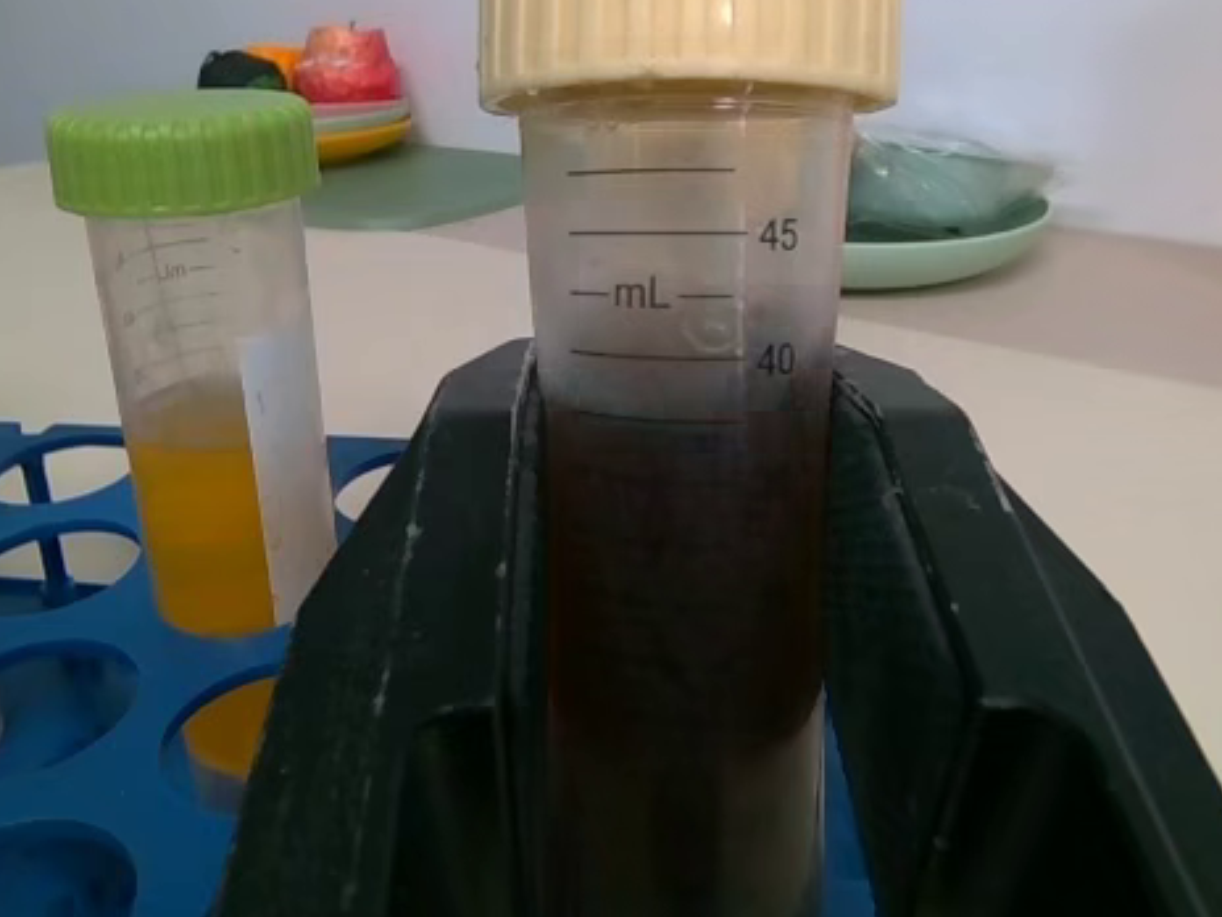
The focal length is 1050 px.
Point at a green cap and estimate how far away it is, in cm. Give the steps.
Position in the image: (190, 154)
Endpoints: (52, 167), (311, 141)
Apparent span = sqrt((311 - 52)^2 + (167 - 141)^2) = 260 px
Real span ≈ 3.2 cm
Distance = focal length * real span / apparent span = 1050 * 3.2 / 260 = 12.9 cm
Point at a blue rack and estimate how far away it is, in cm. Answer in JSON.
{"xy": [80, 847], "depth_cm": 10.5}
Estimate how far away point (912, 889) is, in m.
0.06
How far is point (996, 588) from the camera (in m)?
0.06
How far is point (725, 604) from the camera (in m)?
0.08
